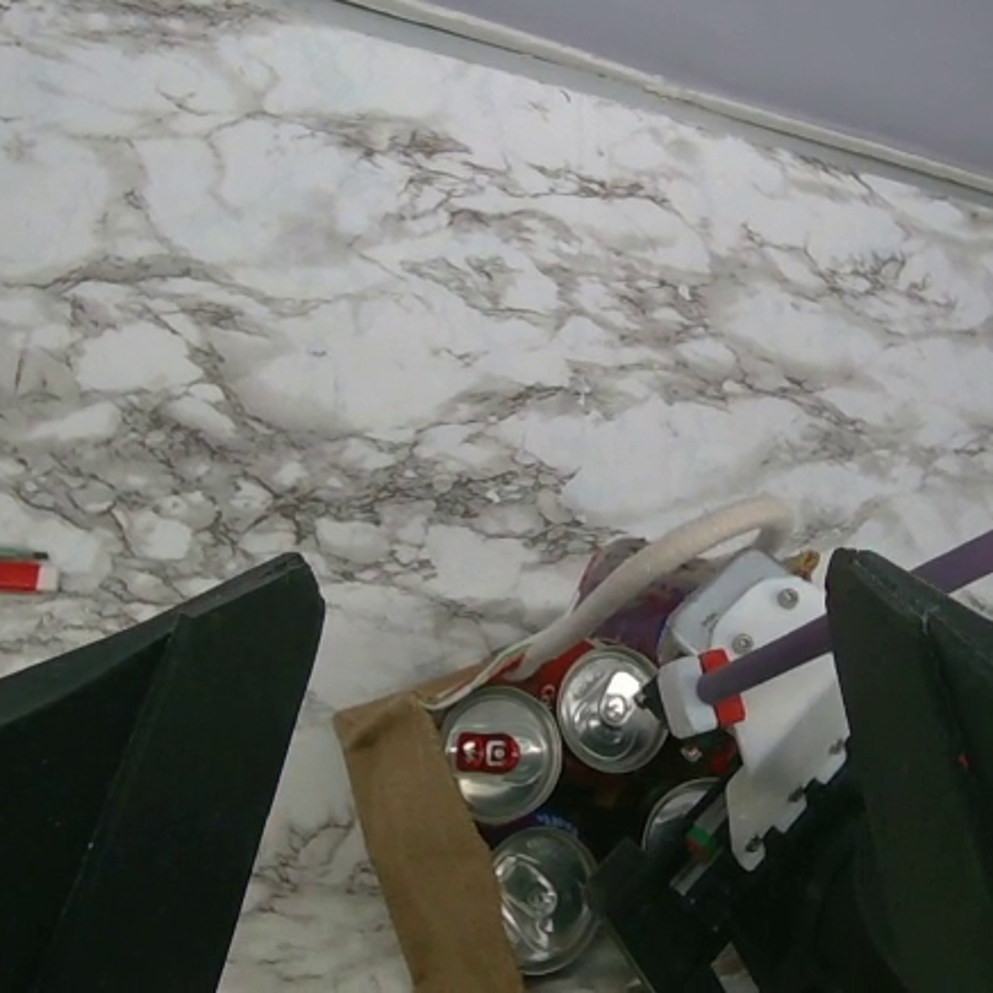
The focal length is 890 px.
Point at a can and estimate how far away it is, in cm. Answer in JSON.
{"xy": [503, 741], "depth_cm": 34.5}
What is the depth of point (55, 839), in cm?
7.9
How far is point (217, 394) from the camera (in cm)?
47.5
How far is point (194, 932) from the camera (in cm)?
10.4
